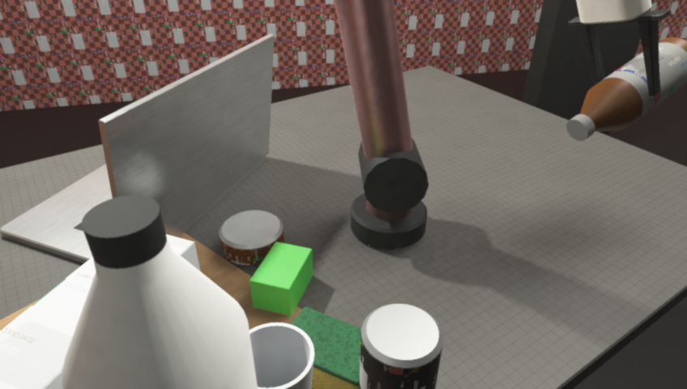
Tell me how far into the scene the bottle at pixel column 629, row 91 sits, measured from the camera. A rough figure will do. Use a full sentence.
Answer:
The bottle at pixel column 629, row 91 appears at a camera distance of 58 centimetres.
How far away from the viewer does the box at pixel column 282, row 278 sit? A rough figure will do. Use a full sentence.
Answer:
In this image, the depth of the box at pixel column 282, row 278 is roughly 56 centimetres.
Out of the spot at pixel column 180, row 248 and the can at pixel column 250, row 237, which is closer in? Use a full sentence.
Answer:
When the spot at pixel column 180, row 248 and the can at pixel column 250, row 237 are compared by distance to the camera, the closer is the spot at pixel column 180, row 248.
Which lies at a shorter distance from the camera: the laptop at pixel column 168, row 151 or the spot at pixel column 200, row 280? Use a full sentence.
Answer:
Checking the laptop at pixel column 168, row 151 against the spot at pixel column 200, row 280, the one with less depth is the spot at pixel column 200, row 280.
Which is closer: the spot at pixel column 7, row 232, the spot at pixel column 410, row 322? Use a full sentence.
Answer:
Between the spot at pixel column 410, row 322 and the spot at pixel column 7, row 232, the nearer to the camera turns out to be the spot at pixel column 410, row 322.
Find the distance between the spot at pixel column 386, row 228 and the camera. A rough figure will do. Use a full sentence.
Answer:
Judging by eye, the spot at pixel column 386, row 228 is 65 centimetres from the camera.
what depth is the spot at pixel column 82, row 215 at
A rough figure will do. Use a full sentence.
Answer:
The spot at pixel column 82, row 215 has a depth from the camera of 71 centimetres.
